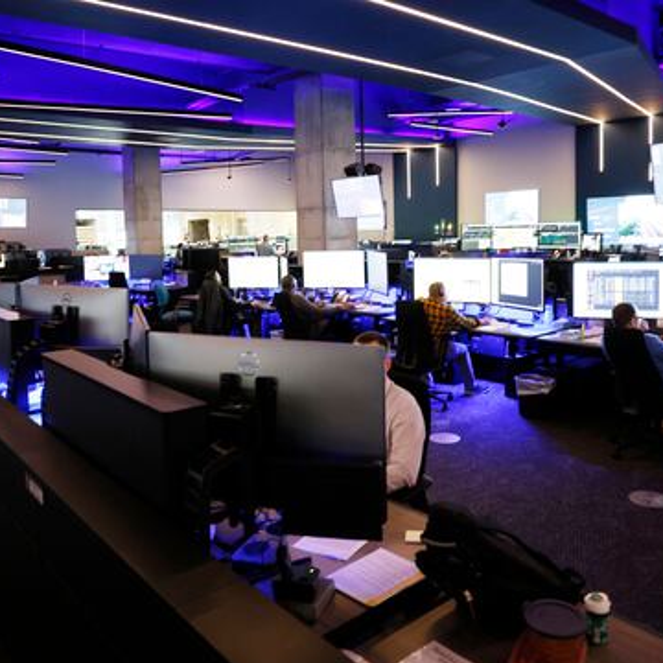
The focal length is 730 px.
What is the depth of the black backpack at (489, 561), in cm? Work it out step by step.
Opposite edges: (426, 512), (579, 601)
Real size ≈ 34.3 cm
Size in pixels = √((579 − 426)² + (601 − 512)²) = 177 px
Depth = focal length × real size / size in pixels = 730 × 34.3 / 177 = 141.5 cm
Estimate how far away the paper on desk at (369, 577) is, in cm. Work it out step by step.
Opposite edges: (344, 595), (409, 559)
Real size ≈ 17.2 cm
Size in pixels = √((409 − 344)² + (595 − 559)²) = 74 px
Depth = focal length × real size / size in pixels = 730 × 17.2 / 74 = 169.7 cm
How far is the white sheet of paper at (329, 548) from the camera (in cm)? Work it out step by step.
Opposite edges: (291, 545), (360, 550)
Real size ≈ 17.6 cm
Size in pixels = √((360 − 291)² + (550 − 545)²) = 69 px
Depth = focal length × real size / size in pixels = 730 × 17.6 / 69 = 186.2 cm
